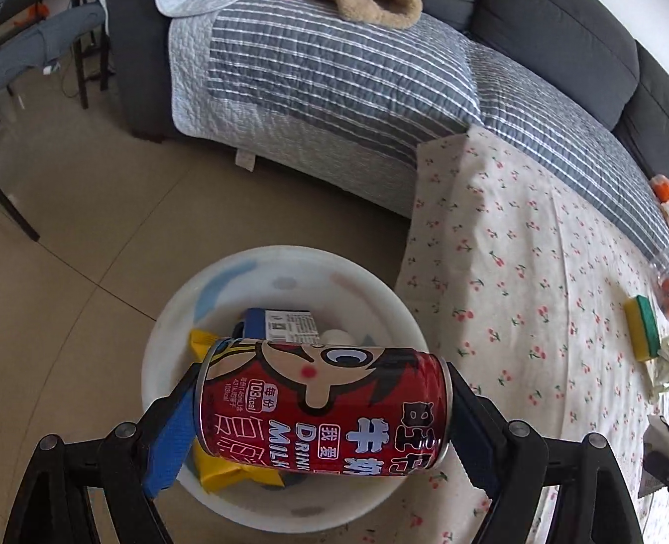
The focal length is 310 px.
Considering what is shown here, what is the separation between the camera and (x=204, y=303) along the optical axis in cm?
18.7

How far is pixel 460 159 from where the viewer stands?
0.312m

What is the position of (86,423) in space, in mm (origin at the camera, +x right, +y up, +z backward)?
(-390, -236, -318)

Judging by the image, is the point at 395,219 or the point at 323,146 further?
the point at 395,219

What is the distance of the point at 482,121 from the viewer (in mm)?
359

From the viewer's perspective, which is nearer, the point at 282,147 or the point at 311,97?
the point at 311,97

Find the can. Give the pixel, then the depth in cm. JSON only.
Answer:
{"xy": [324, 405], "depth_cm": 8.6}

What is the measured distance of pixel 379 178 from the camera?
49.0 cm

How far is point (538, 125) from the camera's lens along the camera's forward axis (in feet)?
1.144

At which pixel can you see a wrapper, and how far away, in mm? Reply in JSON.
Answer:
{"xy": [229, 470], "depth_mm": 132}

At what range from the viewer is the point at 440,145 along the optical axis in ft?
1.238

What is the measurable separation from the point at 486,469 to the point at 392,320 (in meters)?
0.144

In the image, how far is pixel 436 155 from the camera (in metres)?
0.379

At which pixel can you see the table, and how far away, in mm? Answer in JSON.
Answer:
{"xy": [532, 296], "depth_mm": 224}

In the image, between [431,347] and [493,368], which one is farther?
[431,347]

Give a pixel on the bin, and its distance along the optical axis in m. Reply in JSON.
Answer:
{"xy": [375, 296], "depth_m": 0.208}

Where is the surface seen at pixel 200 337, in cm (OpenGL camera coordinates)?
(-9.2, -4.5, -19.3)

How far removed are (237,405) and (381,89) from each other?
0.418 meters

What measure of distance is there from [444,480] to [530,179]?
13.68 inches

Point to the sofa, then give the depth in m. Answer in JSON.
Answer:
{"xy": [333, 72], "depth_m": 0.367}

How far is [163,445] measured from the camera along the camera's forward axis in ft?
0.212

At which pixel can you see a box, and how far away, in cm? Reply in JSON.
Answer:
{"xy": [283, 324], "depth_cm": 22.3}

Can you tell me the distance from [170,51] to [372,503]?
2.131 feet
